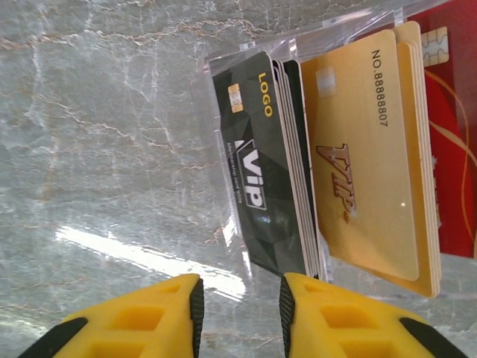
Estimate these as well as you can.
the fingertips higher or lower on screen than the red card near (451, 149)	lower
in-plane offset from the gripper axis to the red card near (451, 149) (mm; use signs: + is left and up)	(-71, 38)
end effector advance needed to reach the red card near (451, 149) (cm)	2.4
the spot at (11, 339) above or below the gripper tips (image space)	below
